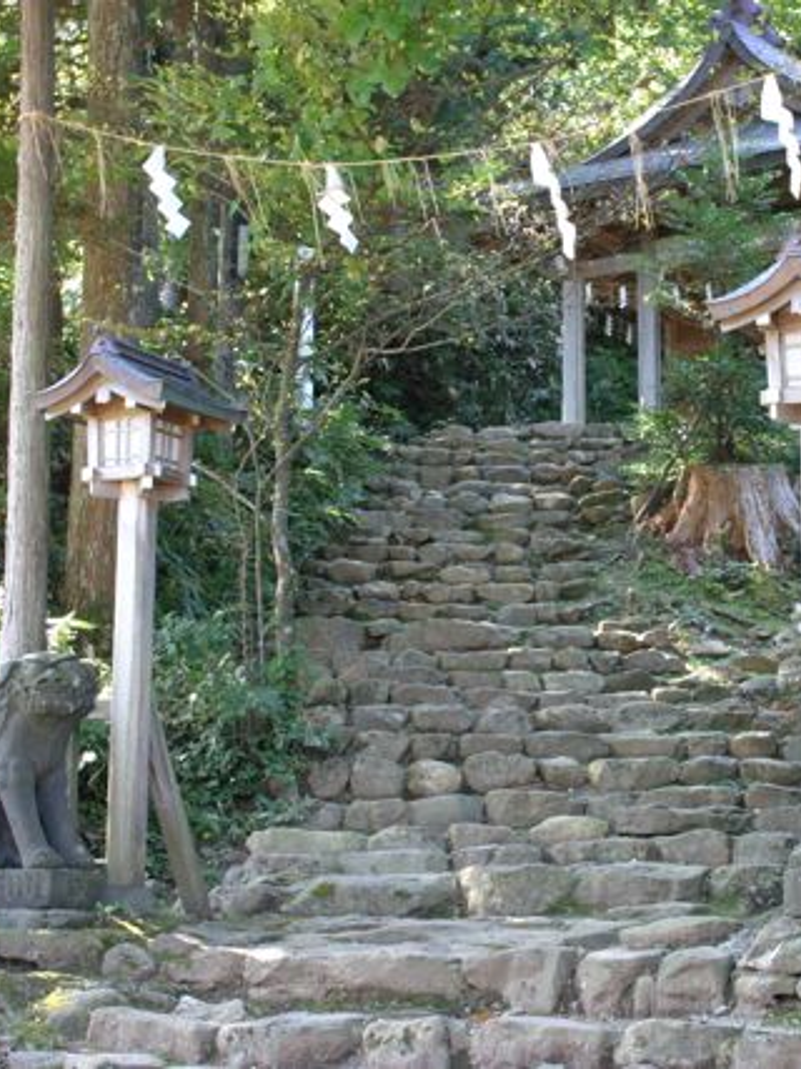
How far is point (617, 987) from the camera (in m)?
6.523
